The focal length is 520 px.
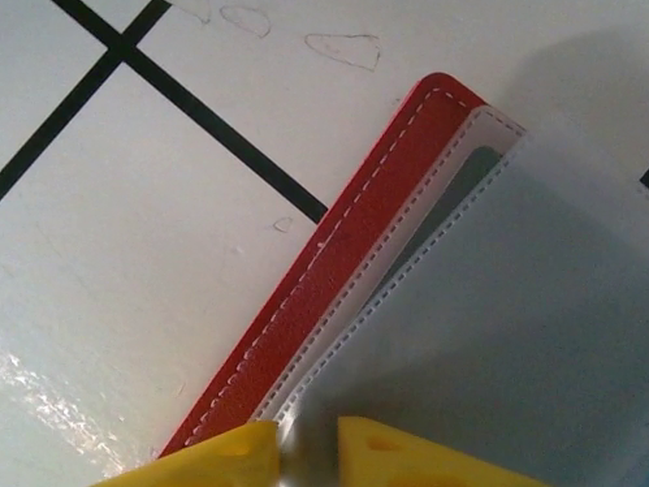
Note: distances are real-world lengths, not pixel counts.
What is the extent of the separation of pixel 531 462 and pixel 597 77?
3.08 inches

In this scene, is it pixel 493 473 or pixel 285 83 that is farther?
pixel 285 83

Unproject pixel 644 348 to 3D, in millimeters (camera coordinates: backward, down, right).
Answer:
(-98, 20, 59)

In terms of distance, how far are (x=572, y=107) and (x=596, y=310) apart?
0.137ft

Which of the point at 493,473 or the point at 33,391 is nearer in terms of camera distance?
the point at 493,473

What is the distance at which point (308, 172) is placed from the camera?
103 millimetres

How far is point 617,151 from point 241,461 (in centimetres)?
9.5

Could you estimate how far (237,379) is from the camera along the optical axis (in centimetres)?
9.8

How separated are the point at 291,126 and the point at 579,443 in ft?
0.270

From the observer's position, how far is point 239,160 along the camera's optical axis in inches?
4.02

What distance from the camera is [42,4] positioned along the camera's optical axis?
0.330 feet

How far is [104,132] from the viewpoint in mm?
100

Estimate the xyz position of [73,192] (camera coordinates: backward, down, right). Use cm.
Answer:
(-9.9, -1.0, -5.0)

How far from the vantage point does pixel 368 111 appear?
10.5 cm

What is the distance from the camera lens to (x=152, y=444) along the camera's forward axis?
97 mm

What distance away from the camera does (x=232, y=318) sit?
3.94 inches

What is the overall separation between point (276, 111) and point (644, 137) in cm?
7.6

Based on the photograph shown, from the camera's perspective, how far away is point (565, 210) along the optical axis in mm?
95

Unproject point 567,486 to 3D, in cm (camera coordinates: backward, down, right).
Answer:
(-9.9, 4.7, 4.7)

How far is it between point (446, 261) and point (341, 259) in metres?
0.020
